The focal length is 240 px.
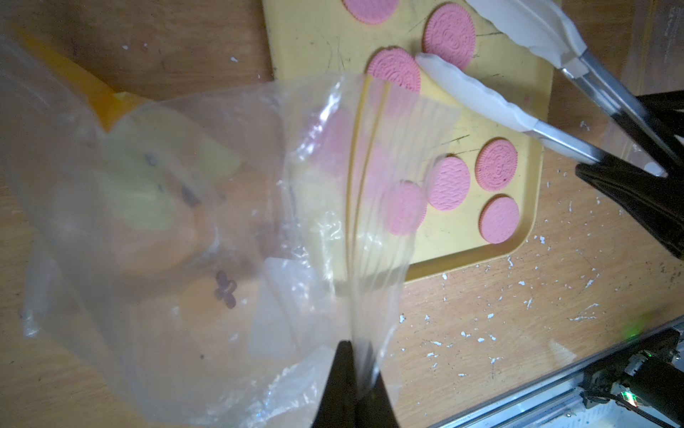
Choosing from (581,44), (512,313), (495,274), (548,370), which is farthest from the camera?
(548,370)

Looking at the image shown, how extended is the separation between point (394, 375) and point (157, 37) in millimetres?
315

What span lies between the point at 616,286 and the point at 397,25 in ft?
1.41

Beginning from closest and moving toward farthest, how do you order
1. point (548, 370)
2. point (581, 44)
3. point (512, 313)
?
1. point (581, 44)
2. point (512, 313)
3. point (548, 370)

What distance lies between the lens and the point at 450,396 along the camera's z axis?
0.939ft

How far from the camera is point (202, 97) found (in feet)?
0.46

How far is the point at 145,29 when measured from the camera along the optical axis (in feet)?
0.43

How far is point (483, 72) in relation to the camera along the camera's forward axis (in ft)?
0.63

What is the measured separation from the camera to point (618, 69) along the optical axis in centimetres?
23.3

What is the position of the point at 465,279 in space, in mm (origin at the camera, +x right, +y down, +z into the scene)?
(118, 60, 245)

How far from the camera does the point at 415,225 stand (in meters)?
0.21

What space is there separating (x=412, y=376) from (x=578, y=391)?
321 millimetres

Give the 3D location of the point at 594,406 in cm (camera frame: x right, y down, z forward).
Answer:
(40.4, 29.3, 39.3)

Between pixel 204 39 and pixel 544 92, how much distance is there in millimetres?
270

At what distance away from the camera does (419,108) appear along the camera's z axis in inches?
7.14

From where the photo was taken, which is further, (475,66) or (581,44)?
(475,66)

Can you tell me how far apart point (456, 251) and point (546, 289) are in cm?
15.4

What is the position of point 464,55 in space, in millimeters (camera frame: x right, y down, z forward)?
(87, -115, 183)

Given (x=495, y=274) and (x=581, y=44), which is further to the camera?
(x=495, y=274)

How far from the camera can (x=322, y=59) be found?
0.512 feet

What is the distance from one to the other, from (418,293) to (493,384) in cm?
19.0

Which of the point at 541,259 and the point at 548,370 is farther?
the point at 548,370

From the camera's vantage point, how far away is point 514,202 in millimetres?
230
